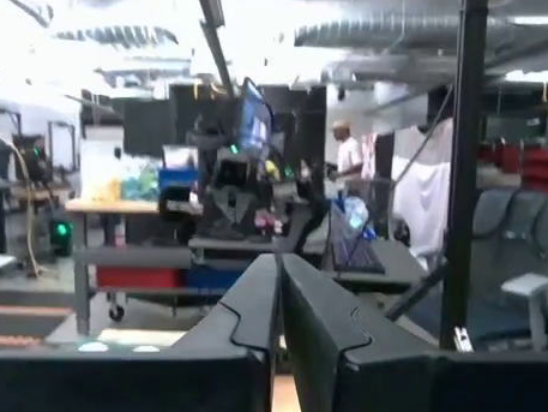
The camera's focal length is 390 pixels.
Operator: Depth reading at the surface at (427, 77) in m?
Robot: 5.15 meters
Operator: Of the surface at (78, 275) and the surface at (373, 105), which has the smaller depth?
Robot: the surface at (78, 275)
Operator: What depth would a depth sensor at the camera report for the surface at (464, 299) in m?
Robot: 0.78 meters
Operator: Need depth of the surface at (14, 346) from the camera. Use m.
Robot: 2.41 meters
